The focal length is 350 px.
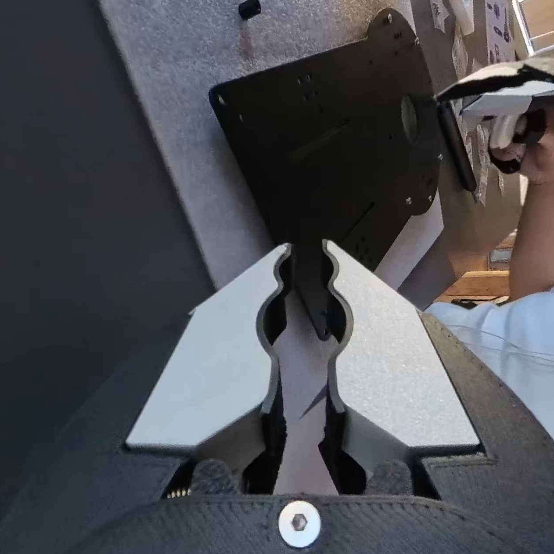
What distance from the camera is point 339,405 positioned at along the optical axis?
70 millimetres

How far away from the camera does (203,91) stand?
0.472ft

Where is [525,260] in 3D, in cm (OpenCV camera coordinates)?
(32.0, -2.2, 42.3)

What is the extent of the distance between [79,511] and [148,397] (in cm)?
2.2

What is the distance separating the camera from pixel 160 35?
0.430ft

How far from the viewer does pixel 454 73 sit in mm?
437

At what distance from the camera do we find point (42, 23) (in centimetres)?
10.7

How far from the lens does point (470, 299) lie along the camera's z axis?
2958 mm

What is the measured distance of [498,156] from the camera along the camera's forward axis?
0.387 m

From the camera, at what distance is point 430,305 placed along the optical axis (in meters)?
0.364

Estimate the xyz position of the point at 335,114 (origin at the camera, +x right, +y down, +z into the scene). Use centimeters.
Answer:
(3.5, -9.5, 20.2)

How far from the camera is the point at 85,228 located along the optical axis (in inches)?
4.51

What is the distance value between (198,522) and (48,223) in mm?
92

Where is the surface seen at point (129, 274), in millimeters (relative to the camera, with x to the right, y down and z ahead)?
(-48, -1, 124)
